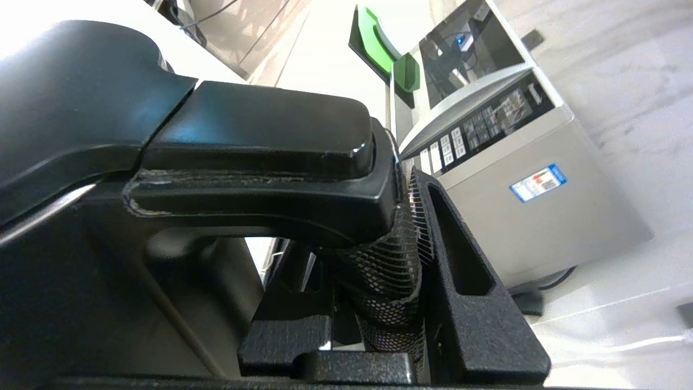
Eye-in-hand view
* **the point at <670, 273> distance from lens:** 55.2 cm
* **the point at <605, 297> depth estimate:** 59.9 cm
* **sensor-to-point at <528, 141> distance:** 44.3 cm
